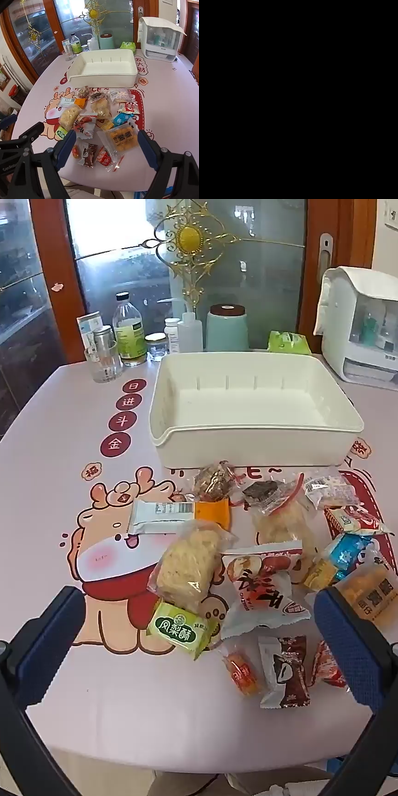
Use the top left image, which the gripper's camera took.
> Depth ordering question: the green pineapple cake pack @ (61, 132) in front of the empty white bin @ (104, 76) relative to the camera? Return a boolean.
true
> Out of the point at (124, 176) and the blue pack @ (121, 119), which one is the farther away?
The blue pack @ (121, 119), it's more distant.
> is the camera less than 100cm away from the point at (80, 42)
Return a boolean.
true
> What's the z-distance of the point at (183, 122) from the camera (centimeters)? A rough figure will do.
Looks like 26cm.
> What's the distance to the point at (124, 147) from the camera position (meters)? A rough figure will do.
It's roughly 0.23m from the lens.
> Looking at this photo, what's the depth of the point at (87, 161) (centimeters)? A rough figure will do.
Roughly 24cm from the viewpoint.
